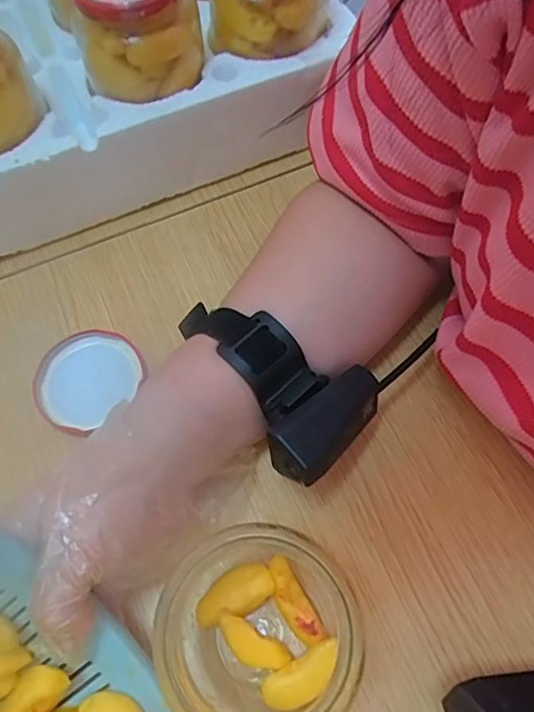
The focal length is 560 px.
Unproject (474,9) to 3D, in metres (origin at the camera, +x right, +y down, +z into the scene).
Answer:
(0.073, -0.122, 0.201)

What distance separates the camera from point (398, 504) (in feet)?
1.072

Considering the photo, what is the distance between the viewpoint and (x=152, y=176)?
0.409 metres

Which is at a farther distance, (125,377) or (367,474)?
(125,377)

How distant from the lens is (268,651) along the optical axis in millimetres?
276

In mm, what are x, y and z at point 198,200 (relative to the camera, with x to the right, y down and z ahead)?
(-54, -120, 432)

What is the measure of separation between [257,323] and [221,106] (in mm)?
173

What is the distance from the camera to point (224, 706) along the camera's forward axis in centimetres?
27.7

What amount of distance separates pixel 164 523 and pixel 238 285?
14.4 centimetres

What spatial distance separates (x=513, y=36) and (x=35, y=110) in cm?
30.6

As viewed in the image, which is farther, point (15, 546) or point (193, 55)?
point (193, 55)

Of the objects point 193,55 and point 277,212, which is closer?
point 193,55

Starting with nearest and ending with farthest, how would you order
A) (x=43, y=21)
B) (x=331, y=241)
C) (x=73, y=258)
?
(x=331, y=241) < (x=73, y=258) < (x=43, y=21)

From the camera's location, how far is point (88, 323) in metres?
0.387

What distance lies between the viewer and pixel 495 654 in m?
0.289

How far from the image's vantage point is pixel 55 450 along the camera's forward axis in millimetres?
345

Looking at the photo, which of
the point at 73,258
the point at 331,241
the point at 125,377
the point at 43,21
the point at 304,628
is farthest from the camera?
the point at 43,21

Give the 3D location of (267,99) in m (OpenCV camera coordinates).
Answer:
(0.000, -0.180, 0.395)

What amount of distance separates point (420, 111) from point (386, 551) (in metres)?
0.230

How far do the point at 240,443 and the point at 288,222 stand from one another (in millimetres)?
141

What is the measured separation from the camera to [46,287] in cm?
40.3

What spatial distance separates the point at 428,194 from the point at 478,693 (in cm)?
23.4

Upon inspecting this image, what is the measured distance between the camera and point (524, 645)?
0.292 meters
